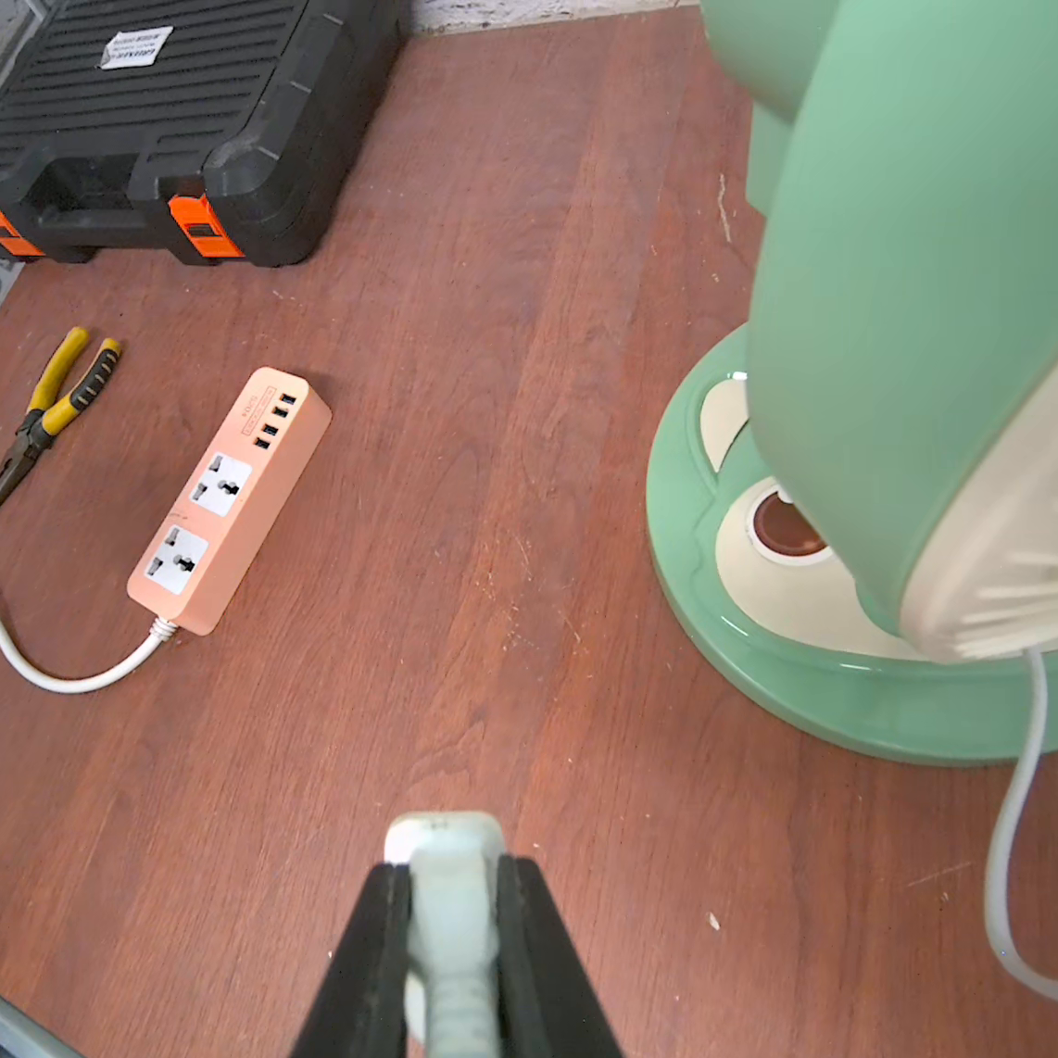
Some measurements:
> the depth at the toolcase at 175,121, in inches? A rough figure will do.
Around 18 in.
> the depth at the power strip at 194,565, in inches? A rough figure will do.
Around 15 in.
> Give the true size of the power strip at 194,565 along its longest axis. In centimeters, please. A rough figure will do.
Looks like 16 cm.
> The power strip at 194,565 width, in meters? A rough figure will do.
The power strip at 194,565: about 0.06 m.
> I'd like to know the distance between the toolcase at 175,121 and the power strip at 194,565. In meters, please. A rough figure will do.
I'd say 0.33 m.
